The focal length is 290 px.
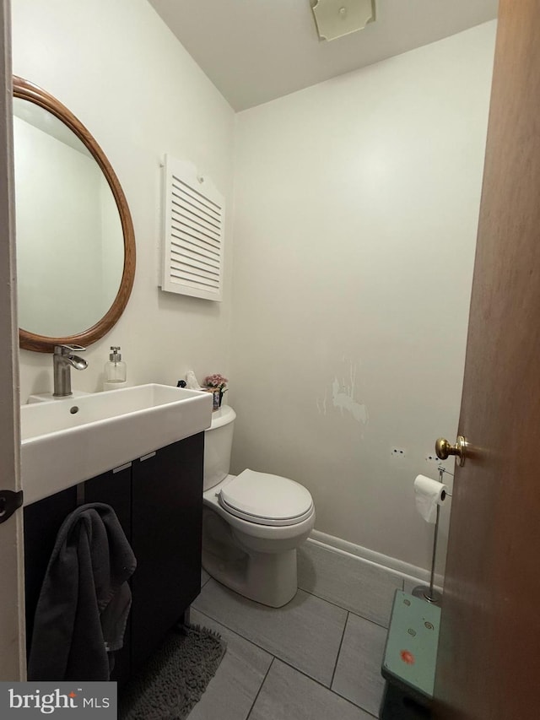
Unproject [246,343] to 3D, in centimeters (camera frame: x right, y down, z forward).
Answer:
(-14, -10, 179)

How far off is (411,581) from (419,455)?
0.64m

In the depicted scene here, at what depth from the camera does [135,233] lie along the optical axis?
1.21 metres

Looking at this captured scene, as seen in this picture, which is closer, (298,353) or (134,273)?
(134,273)

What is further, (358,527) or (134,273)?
(358,527)

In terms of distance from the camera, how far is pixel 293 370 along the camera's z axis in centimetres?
166

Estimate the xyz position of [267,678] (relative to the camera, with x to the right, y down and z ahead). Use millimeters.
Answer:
(-7, 1095, 994)

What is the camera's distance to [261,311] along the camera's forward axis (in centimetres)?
173

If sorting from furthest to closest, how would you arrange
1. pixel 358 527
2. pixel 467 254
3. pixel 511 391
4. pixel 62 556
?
pixel 358 527 → pixel 467 254 → pixel 62 556 → pixel 511 391

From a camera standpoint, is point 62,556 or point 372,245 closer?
point 62,556

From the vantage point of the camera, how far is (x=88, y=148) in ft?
3.33

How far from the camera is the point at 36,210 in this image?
92 cm

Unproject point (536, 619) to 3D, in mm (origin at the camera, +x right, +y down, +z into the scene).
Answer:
(266, 259, 289)

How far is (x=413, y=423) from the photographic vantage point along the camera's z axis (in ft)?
4.63

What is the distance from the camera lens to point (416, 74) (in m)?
1.31

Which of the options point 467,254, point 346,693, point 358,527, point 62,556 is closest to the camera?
point 62,556

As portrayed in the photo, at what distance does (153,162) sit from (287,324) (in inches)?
38.5

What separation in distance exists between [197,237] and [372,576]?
1928 mm

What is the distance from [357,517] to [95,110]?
6.99 feet

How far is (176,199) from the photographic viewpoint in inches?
52.1

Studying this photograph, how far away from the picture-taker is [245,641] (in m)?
1.11

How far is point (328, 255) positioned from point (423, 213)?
1.51 feet

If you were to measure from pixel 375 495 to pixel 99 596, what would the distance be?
1268 millimetres
